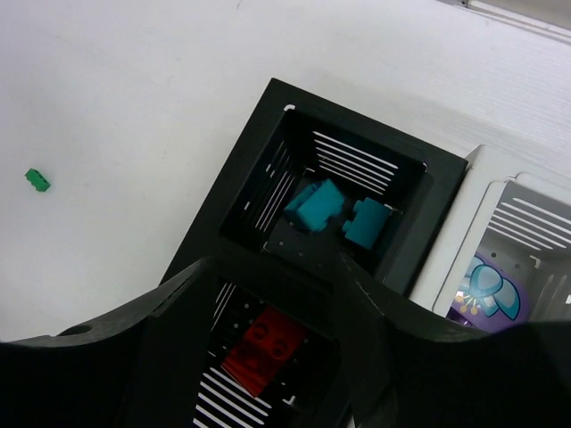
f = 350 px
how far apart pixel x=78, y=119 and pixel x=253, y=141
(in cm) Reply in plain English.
Straight-line distance, pixel x=78, y=119 to pixel x=253, y=141: 26.6cm.
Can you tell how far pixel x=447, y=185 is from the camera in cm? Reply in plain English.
The photo places pixel x=447, y=185 at a depth of 16.4cm.
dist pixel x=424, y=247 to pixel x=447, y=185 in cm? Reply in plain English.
The Euclidean distance from pixel x=424, y=247 to pixel x=447, y=185 measures 3.1cm.
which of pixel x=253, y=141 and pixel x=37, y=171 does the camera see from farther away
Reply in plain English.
Measured from the camera, the farther of pixel x=253, y=141 and pixel x=37, y=171 is pixel x=37, y=171.
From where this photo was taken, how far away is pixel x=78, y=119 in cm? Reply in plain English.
By my estimate, pixel x=78, y=119 is 35.3cm from the camera.
